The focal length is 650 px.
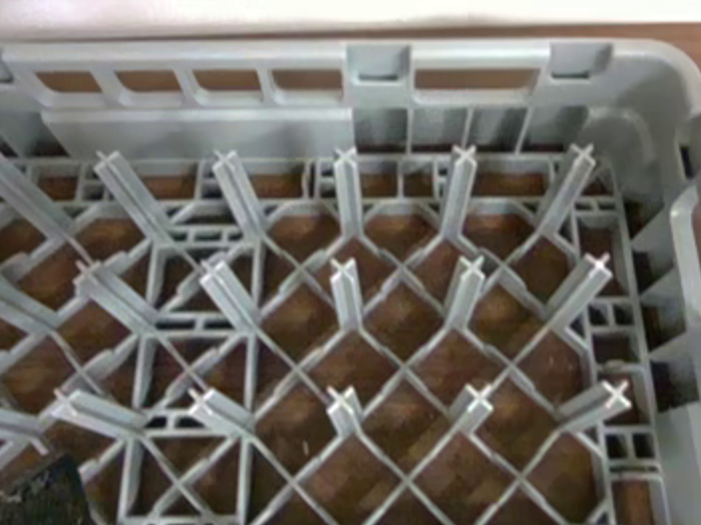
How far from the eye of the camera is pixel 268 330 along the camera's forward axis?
1.154 ft

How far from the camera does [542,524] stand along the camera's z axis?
0.30 metres

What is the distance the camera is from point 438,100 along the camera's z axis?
0.33 meters

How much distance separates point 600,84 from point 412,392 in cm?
18.3

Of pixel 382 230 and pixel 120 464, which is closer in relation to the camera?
pixel 120 464

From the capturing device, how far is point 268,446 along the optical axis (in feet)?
1.08

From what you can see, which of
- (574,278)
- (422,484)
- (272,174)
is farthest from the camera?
(272,174)

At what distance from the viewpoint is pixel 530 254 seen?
35.7 centimetres

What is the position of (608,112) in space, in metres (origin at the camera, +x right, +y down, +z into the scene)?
(0.137, -0.080, 0.333)

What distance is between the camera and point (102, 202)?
378 millimetres

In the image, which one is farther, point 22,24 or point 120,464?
point 22,24

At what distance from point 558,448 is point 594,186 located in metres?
0.15

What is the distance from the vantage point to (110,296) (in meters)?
0.31

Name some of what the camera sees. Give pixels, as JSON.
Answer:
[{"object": "rack", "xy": [324, 294]}]

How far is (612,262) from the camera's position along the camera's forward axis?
1.156 ft

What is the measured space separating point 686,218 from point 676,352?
0.210 ft

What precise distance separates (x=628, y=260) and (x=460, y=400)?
0.424 ft

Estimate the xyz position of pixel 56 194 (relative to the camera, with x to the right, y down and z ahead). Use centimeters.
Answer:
(-16.9, -4.0, 39.0)
